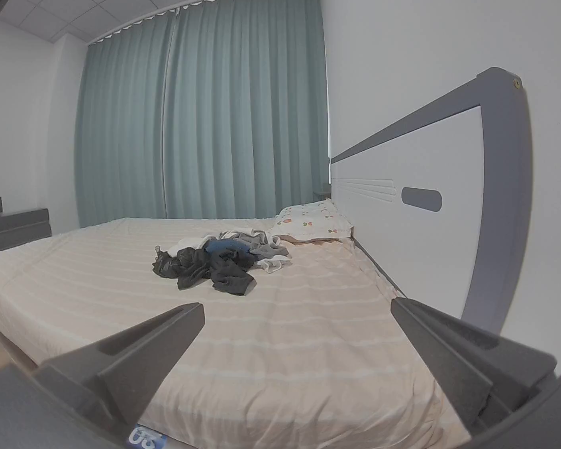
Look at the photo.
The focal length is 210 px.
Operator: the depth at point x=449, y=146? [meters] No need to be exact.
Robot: 0.26 m
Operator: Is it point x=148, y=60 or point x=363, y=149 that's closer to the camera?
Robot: point x=363, y=149
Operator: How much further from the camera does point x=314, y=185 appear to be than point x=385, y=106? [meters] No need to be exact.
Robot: 1.45 m
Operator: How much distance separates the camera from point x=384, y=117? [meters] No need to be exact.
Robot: 0.52 m
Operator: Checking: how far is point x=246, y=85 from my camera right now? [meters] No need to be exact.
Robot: 1.73 m
